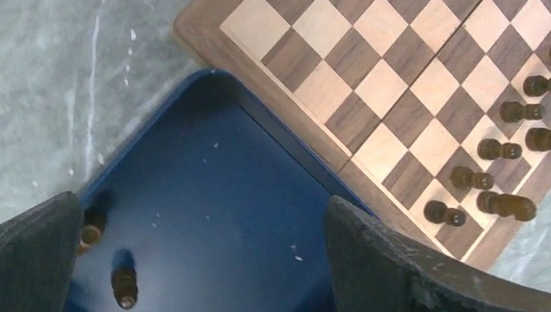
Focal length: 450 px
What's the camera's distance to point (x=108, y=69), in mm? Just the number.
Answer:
275
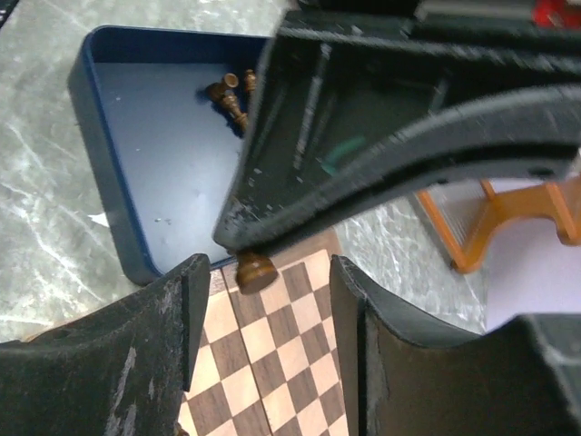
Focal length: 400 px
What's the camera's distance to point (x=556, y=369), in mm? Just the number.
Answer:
32
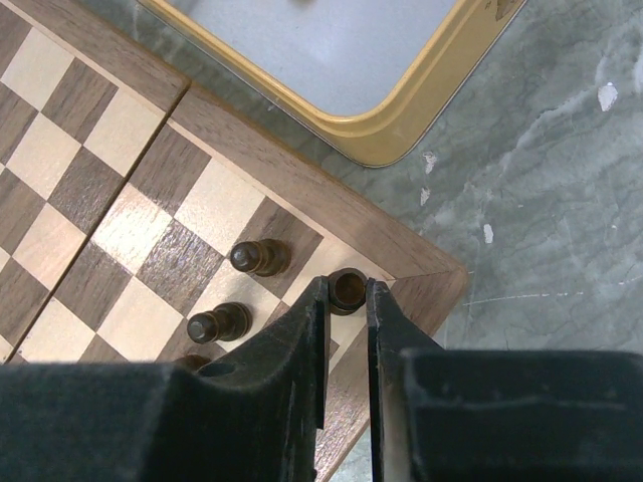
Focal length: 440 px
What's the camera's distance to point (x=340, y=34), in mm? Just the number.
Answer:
204
